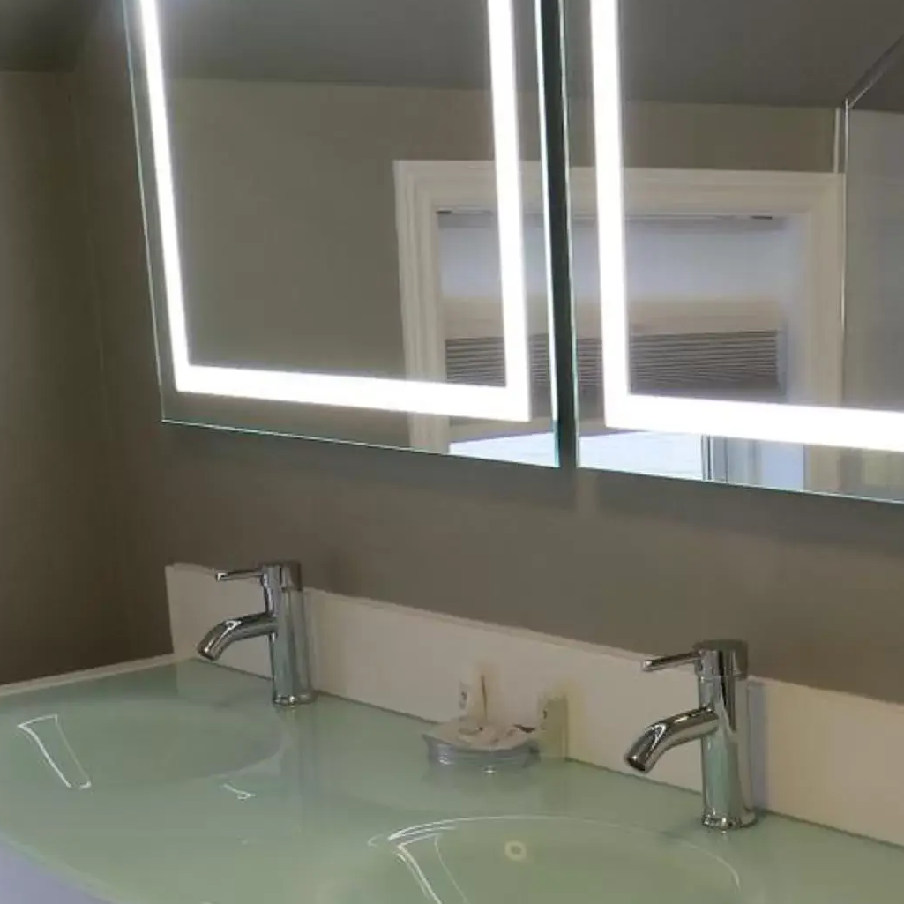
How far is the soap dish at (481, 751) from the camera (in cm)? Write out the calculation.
Opposite edges: (425, 744), (539, 747)
Physical size ≈ 11.5 cm
Size in pixels = sqrt((539 - 425)^2 + (747 - 744)^2) = 114 px
Focal length ≈ 1860 px
Depth = focal length * physical size / size in pixels = 1860 * 11.5 / 114 = 187.6 cm
